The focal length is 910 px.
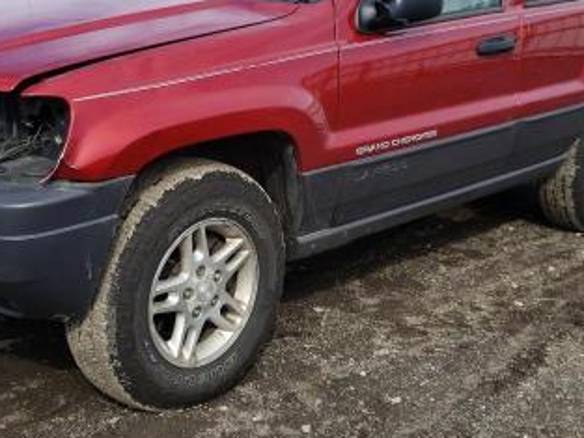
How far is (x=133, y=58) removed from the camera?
109 inches

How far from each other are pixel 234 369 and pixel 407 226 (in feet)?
7.57

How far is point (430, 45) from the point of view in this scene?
3.69 metres

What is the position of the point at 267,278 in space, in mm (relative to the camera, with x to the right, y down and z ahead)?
(-90, 213, 3296)

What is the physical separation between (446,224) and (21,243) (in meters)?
3.35

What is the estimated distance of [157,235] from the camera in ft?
9.38

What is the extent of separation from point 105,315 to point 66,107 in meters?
0.67

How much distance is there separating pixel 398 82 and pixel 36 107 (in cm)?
149

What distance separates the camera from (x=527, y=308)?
169 inches

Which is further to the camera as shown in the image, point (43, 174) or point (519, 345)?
point (519, 345)

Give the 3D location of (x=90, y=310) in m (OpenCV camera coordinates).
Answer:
(-0.64, 0.29, 2.85)

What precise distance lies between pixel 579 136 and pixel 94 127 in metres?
3.14

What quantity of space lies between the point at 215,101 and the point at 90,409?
3.81 ft

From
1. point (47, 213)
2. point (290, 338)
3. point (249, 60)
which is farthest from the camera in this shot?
point (290, 338)

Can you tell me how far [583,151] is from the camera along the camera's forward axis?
16.4 ft

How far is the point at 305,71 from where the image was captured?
10.5 feet

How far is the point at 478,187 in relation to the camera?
4.29 m

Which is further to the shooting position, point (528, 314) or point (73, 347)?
point (528, 314)

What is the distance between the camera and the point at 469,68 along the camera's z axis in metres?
3.91

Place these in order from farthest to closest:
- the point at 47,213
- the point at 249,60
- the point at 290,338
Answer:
the point at 290,338
the point at 249,60
the point at 47,213

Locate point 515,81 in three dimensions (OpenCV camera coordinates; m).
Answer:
(1.03, -0.64, 4.25)

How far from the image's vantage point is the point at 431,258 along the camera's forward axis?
4878mm

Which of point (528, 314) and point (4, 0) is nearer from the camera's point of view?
point (4, 0)
